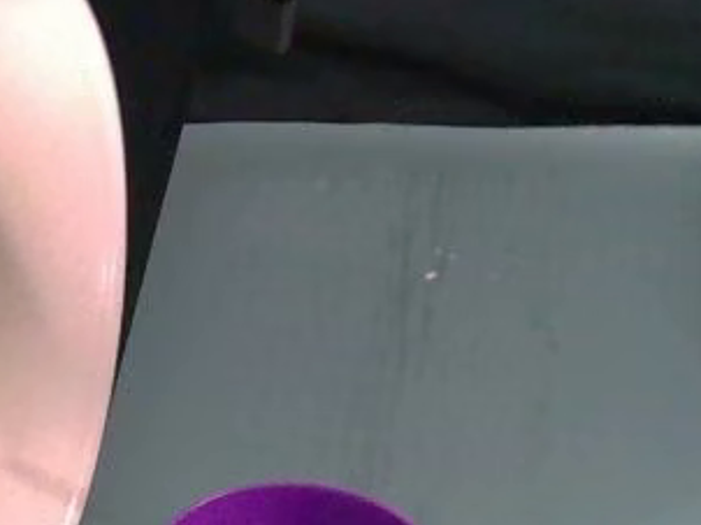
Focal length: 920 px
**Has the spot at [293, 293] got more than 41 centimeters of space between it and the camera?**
Yes.

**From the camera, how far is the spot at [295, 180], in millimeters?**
Approximately 897 millimeters.

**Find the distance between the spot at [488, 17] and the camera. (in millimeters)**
Approximately 849 millimeters.

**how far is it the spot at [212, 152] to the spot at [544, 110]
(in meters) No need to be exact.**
Approximately 0.32 meters.

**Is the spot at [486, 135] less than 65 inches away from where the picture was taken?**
Yes.

